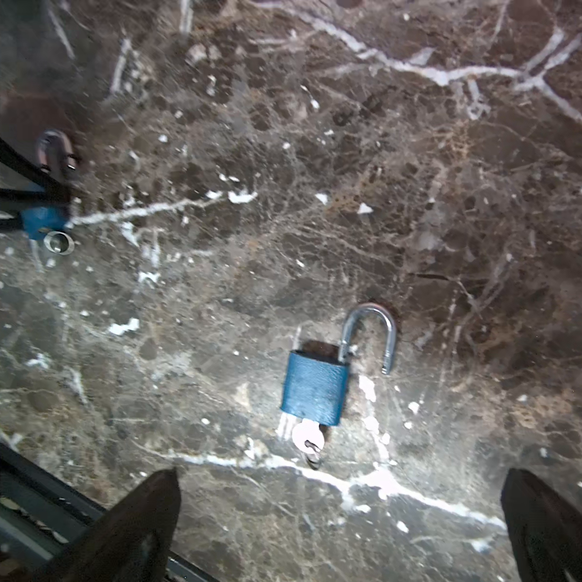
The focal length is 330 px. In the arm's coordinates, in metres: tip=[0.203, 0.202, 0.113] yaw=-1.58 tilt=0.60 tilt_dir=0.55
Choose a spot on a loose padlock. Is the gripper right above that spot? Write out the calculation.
Loose padlock: pixel (314, 386)
Where the gripper would land: (396, 399)
Error right in the image ≈ -0.045 m
Error up in the image ≈ 0.008 m
Image right, in the arm's axes = (cos(yaw), sin(yaw)) = (cos(-1.58), sin(-1.58)) = (-0.009, -1.000)
Image up, in the arm's axes = (-sin(yaw), cos(yaw)) = (1.000, -0.009)
Move = error right × image right + error up × image up = -0.045 × (-0.009, -1.000) + 0.008 × (1.000, -0.009) = (0.008, 0.045) m
Goal = tip + move = (0.203, 0.202) + (0.008, 0.045) = (0.211, 0.247) m
Length of the move = √(0.008² + 0.045²) = 0.046 m
Lined up (within 0.02 m)? 0.046 ≥ 0.02, so no
